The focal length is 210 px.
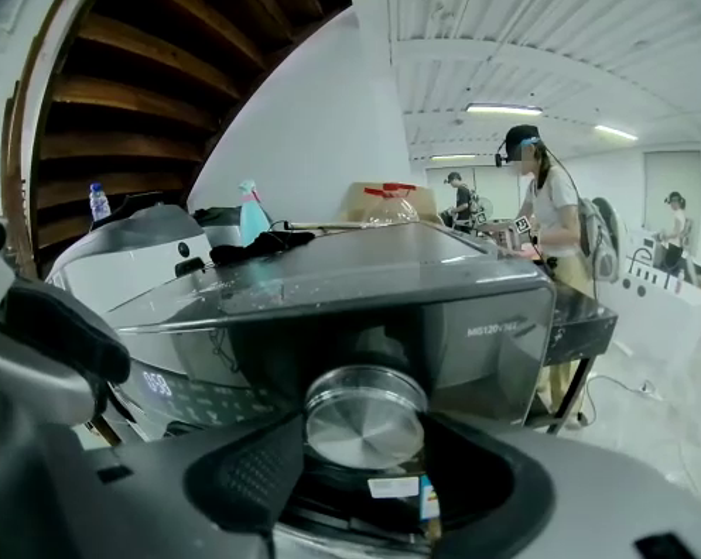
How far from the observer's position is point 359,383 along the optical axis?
8.7 cm

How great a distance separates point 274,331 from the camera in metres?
0.100

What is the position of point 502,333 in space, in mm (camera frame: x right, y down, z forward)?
(73, 25, 86)

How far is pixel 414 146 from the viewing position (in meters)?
4.676

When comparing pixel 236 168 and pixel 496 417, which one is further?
pixel 236 168

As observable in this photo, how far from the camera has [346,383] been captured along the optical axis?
8.9 cm

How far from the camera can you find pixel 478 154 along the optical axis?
15.867 ft

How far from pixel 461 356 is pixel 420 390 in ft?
0.088

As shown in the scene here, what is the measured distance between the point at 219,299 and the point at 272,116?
1.713m

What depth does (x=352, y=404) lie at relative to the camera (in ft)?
0.274

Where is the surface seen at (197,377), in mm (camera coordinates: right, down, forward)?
(-103, 63, 116)

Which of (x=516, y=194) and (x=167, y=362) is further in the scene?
(x=516, y=194)

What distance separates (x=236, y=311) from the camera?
0.112m

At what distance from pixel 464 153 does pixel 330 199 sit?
215.70 inches

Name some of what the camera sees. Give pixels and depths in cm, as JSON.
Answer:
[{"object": "machine", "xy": [476, 316], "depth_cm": 8.6}]

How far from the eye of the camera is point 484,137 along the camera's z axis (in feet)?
12.885

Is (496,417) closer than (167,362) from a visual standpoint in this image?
Yes

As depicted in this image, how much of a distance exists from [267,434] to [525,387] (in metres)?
0.133
